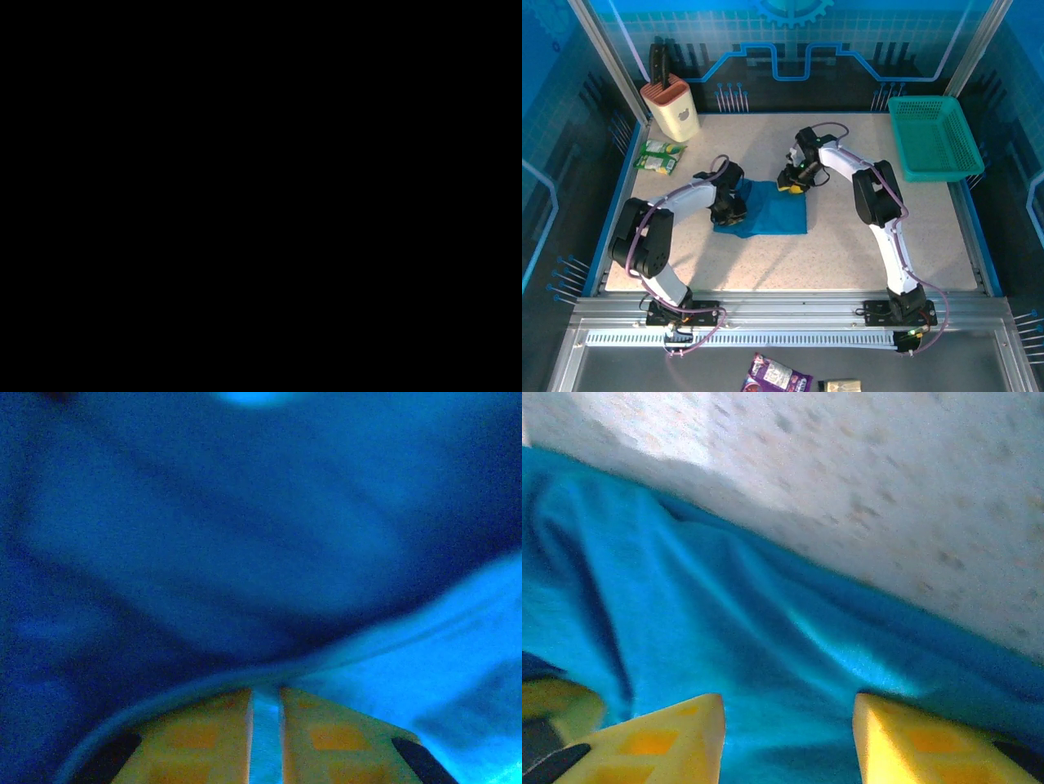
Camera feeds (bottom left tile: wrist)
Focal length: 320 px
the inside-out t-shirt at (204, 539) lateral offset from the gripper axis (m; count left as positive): +0.017
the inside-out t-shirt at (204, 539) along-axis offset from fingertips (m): 0.014
